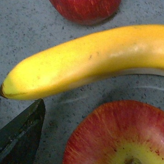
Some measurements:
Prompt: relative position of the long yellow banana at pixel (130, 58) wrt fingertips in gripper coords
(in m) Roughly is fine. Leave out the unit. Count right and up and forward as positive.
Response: [0.01, 0.01, 0.04]

